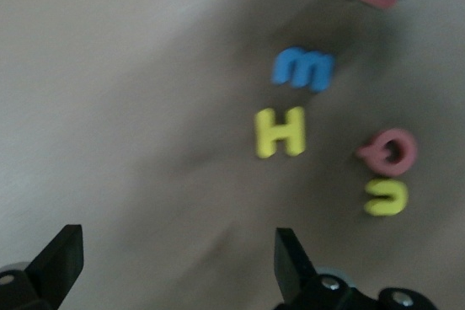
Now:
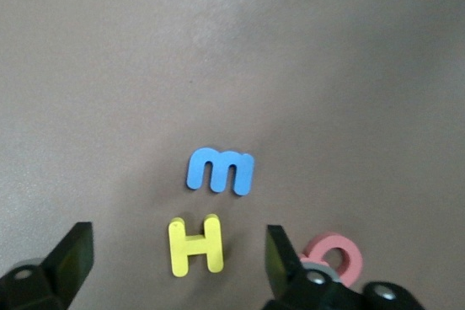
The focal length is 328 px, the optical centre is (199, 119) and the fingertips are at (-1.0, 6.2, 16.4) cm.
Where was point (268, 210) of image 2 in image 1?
[340, 104]
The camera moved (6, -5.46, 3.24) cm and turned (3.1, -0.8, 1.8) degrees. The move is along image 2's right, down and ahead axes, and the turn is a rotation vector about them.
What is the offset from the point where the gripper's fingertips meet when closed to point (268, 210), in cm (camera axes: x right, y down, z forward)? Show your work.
Same point in image 1: (340, 104)
Lens distortion: small
Corrected for the turn = (340, 104) rotated by (-3.1, 0.8, -1.8) degrees = (345, 117)
Disparity in y = 117 - 210 = -93 px
Pixels from centre = 117 - 119 = -2 px
Depth = (focal length * move down - pixels from centre * move ahead) / disparity = (328 * (-5.46) - (-2) * 3.24) / (-93) = (-1790.88 - (-6.48)) / (-93) = -1784.4 / (-93) = 19.2 cm
Right of the camera = (x - centre x) * depth / focal length = (268 - 199) * 19.2 / 328 = 4.0 cm
Down from the camera = (y - centre y) * depth / focal length = (210 - 119) * 19.2 / 328 = 5.3 cm
Offset = (right, down, depth) - fingertips = (4.0, 5.3, 19.2) - (-1.0, 6.2, 16.4) = (5.0, -0.9, 2.8) cm
Is that point where the fingertips would close? no
